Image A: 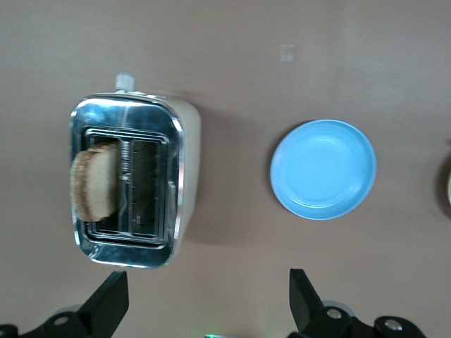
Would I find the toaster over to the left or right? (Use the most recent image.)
left
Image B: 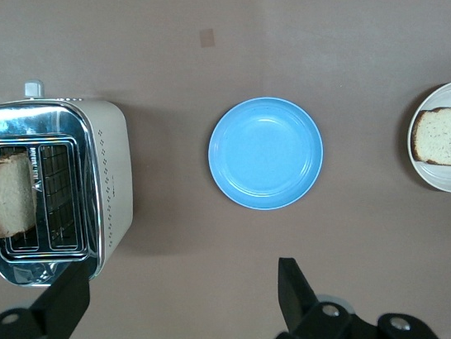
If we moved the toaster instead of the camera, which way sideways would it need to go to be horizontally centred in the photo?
right
